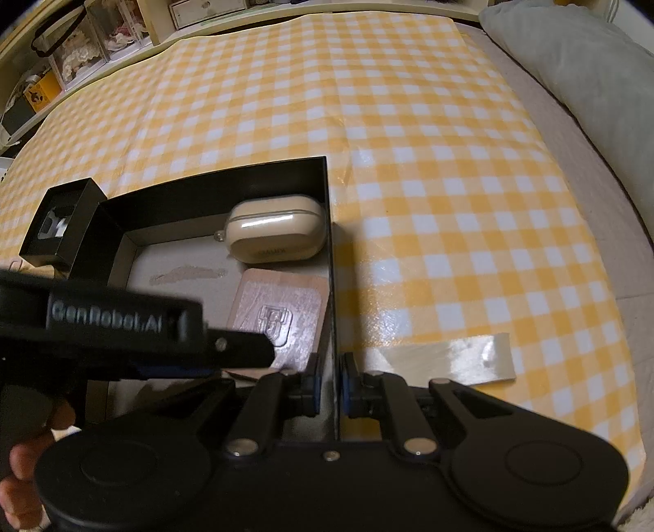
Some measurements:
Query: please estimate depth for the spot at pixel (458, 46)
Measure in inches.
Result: I'd say 13.6 inches.
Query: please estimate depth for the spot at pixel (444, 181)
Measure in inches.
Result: I'd say 9.7 inches.
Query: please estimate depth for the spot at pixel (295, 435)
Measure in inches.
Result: I'd say 6.6 inches.
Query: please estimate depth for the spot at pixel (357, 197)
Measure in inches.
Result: I'd say 9.7 inches.
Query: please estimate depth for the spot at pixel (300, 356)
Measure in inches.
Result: I'd say 7.0 inches.
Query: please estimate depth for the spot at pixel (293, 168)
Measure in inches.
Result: I'd say 7.5 inches.
